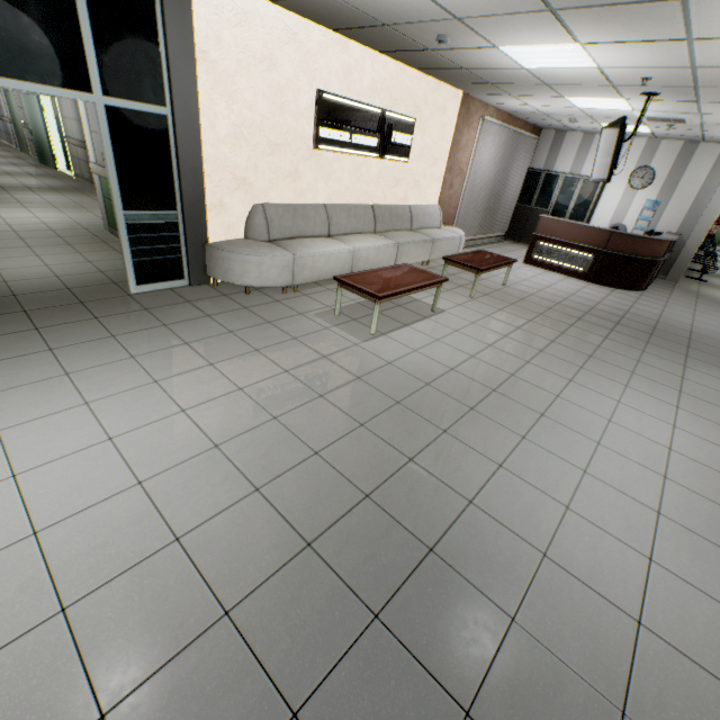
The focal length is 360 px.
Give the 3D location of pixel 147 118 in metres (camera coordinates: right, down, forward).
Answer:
(-2.32, -2.64, 3.95)

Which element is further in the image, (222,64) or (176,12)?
(222,64)

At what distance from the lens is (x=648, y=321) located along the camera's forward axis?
21.5 feet

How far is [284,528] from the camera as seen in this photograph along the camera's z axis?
6.85 ft

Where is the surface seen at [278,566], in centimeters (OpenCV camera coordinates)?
(-43, 109, 190)

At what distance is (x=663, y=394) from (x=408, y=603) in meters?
4.11

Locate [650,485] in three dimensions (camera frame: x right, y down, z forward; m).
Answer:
(2.28, 0.98, 2.82)

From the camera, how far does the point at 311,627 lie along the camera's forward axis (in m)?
1.68

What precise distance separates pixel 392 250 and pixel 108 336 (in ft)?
15.2

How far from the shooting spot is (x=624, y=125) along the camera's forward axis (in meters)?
5.32

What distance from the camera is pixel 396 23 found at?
4242mm

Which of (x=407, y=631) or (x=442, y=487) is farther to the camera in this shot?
(x=442, y=487)

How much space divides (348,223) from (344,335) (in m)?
2.91

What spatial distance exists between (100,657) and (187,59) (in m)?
5.15

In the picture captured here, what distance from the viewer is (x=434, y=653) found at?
5.44ft

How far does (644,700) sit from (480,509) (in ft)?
3.47

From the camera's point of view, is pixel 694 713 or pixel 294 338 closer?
pixel 694 713

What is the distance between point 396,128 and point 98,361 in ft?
20.2

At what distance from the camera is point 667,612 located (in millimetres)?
1971

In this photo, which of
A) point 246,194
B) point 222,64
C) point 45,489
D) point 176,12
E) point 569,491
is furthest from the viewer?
point 246,194

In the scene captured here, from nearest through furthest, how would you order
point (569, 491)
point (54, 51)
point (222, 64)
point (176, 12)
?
point (569, 491), point (54, 51), point (176, 12), point (222, 64)

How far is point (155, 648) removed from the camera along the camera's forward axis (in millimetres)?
1533

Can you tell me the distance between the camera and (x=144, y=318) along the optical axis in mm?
4023
